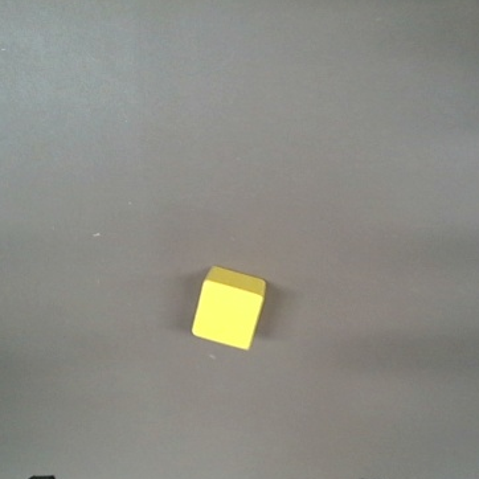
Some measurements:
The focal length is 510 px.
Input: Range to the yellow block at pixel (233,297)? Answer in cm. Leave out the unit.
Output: 41.3
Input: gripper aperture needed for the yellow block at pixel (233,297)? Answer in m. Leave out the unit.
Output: 0.050
